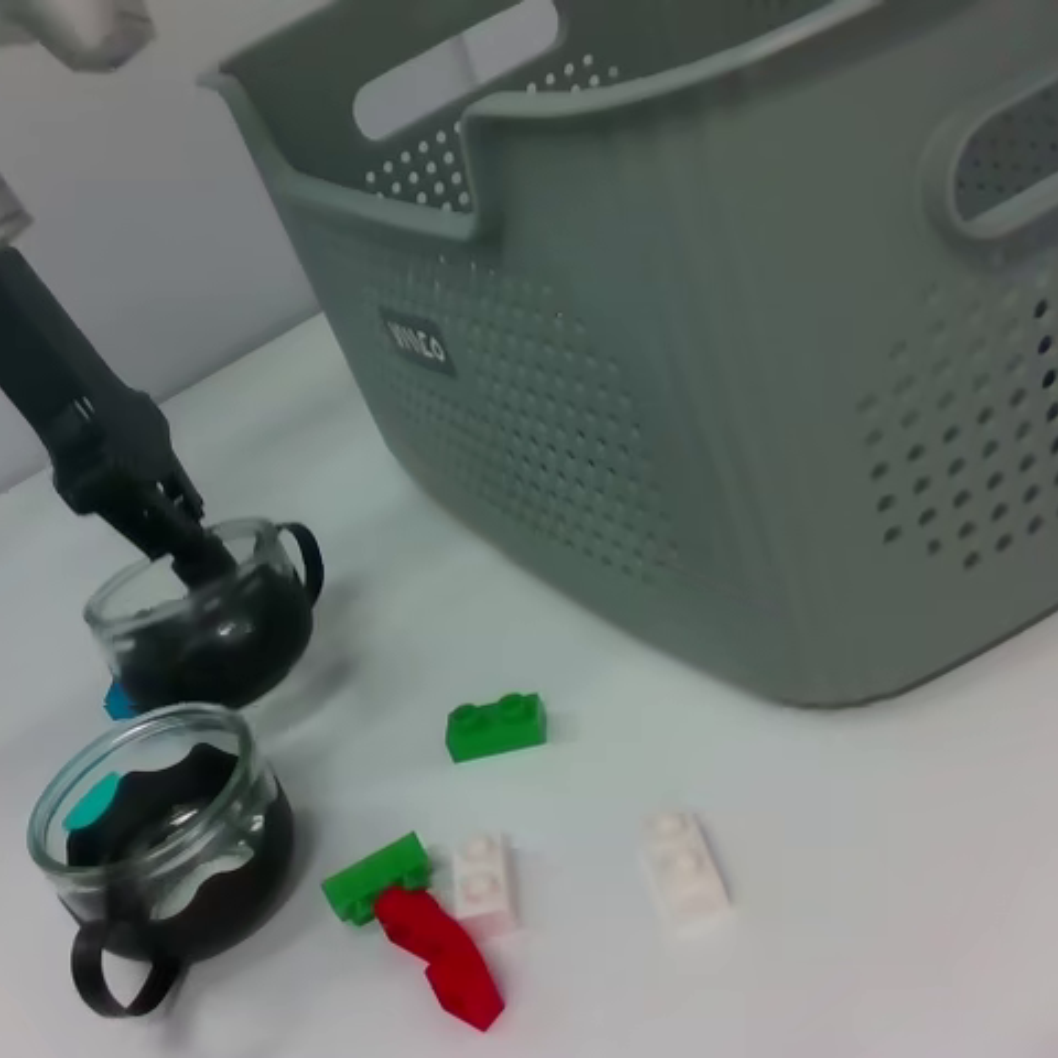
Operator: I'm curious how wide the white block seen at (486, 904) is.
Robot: 0.016m
